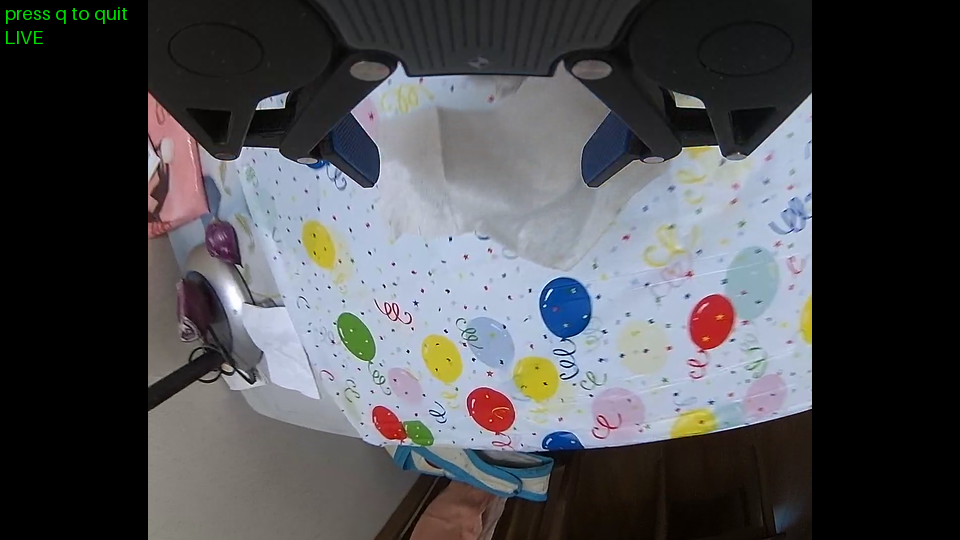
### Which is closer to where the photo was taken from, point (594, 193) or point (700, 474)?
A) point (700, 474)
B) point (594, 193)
B

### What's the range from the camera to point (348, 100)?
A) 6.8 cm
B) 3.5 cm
A

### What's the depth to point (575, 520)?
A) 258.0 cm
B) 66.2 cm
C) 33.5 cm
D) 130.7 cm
D

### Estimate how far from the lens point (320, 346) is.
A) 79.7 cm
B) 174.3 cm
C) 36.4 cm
C

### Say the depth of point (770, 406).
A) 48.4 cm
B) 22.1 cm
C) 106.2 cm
B

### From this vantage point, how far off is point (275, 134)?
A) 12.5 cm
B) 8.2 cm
B

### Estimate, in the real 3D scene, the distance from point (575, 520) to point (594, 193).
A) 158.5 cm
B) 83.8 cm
A

